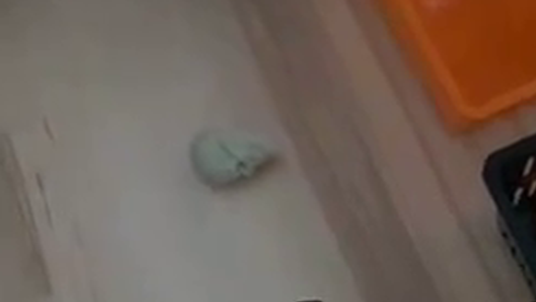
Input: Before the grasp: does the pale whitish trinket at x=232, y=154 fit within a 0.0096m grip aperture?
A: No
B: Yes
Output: A
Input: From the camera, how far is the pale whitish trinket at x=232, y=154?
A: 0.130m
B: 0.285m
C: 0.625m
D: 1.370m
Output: B
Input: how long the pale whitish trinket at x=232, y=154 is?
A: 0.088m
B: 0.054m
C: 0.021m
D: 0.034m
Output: D
